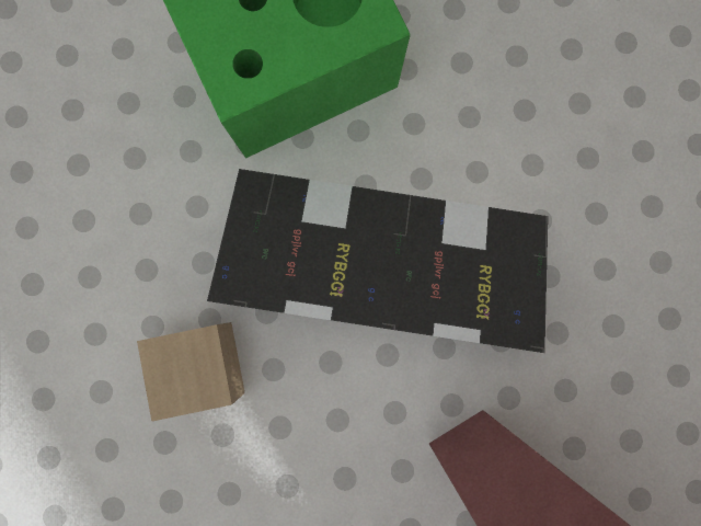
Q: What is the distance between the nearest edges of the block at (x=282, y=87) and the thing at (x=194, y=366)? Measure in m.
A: 0.072
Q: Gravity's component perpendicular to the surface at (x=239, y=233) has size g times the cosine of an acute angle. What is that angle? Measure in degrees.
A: 18
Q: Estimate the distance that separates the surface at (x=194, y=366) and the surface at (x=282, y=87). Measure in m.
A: 0.109
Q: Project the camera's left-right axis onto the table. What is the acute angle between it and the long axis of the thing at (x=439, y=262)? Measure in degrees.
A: 9
